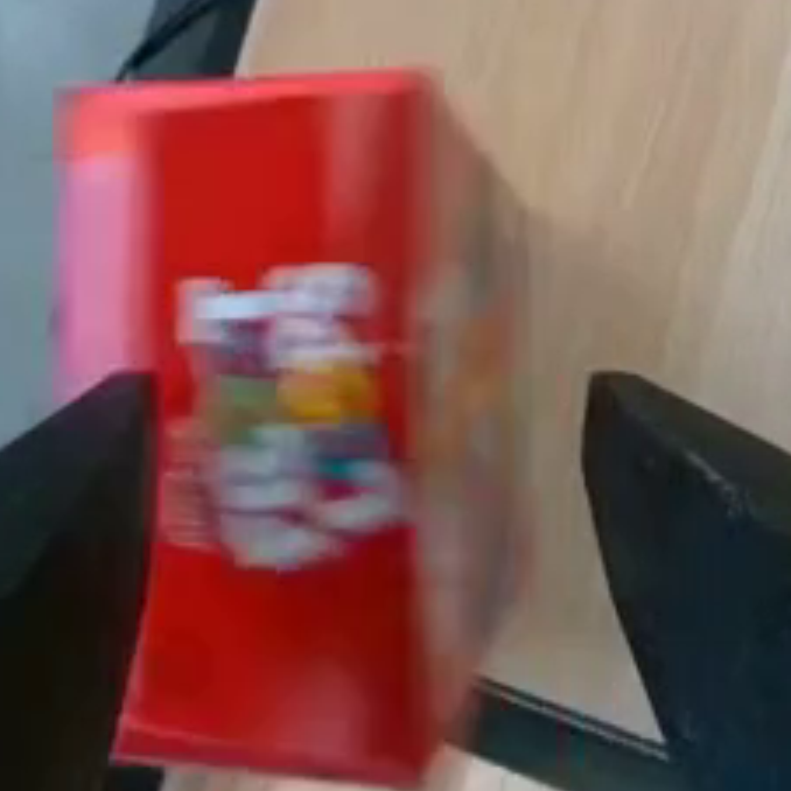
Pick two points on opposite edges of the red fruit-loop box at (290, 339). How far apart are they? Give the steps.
Real size ≈ 6.7 cm
Opposite edges: (290, 78), (290, 771)
Size in pixels = 771 − 78 = 693 px
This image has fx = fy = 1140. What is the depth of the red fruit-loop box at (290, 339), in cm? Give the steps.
Depth = focal length × real size ÷ size in pixels = 1140 × 6.7 ÷ 693 = 11.0 cm
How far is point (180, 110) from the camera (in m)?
0.114
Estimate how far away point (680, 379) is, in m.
0.217
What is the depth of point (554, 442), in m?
0.221
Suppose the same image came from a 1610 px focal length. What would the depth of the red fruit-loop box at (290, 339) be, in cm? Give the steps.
Depth = focal length × real size ÷ size in pixels = 1610 × 6.7 ÷ 693 = 15.6 cm
